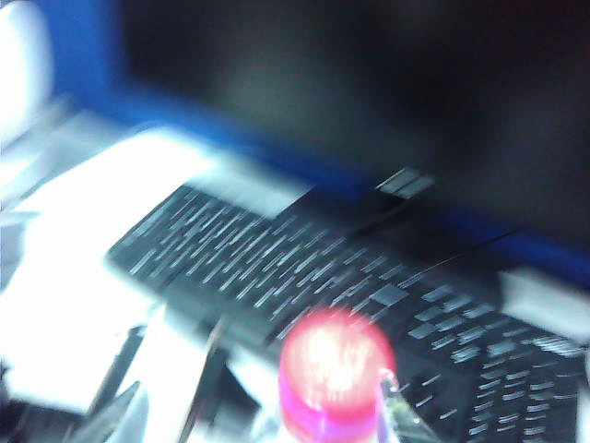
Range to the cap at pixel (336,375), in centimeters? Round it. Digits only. 12
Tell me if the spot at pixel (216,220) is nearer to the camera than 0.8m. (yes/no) yes
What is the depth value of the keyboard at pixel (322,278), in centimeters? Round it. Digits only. 41
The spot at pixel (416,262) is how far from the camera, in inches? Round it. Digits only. 17
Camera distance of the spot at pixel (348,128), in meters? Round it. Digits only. 0.34
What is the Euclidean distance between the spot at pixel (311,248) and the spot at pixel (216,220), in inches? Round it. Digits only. 4
